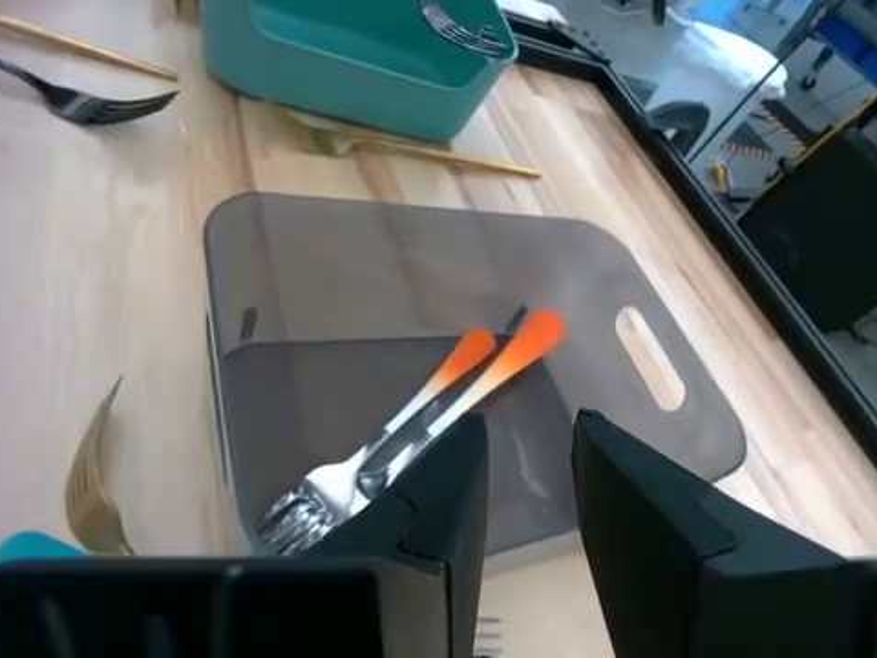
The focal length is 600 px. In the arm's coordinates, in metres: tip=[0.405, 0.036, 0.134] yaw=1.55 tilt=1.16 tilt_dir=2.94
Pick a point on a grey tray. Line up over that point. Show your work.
Grey tray: at (446, 313)
Where the gripper would land: (345, 652)
Error right in the image ≈ 0.027 m
Error up in the image ≈ 0.175 m
Image right, in the arm's axes = (cos(yaw), sin(yaw)) = (cos(1.55), sin(1.55)) = (0.021, 1.000)
Image up, in the arm's axes = (-sin(yaw), cos(yaw)) = (-1.000, 0.021)
Move = error right × image right + error up × image up = 0.027 × (0.021, 1.000) + 0.175 × (-1.000, 0.021) = (-0.174, 0.031) m
Target = tip + move = (0.405, 0.036) + (-0.174, 0.031) = (0.231, 0.067) m
Length of the move = √((-0.174)² + 0.031²) = 0.177 m
Lined up before moving (within 0.02 m)? 0.177 ≥ 0.02, so no
